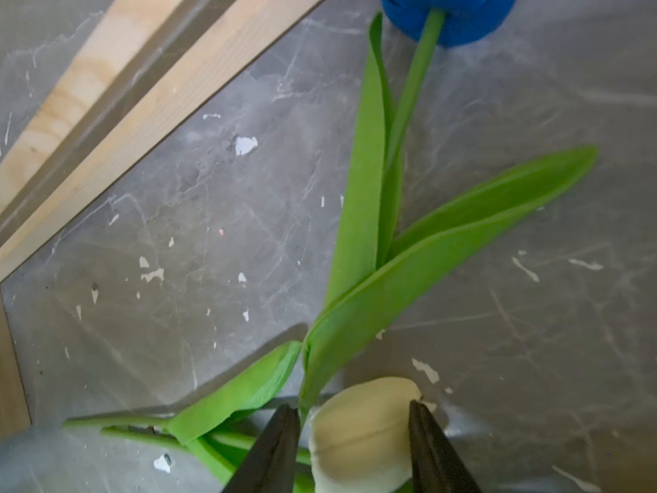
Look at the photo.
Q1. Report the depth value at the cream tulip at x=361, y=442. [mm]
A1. 93 mm

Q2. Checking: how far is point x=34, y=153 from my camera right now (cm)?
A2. 15.3 cm

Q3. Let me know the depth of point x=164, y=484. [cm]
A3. 19.1 cm

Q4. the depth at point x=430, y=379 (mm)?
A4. 104 mm

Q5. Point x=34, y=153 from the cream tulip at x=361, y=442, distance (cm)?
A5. 19.4 cm

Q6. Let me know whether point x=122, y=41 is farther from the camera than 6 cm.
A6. yes

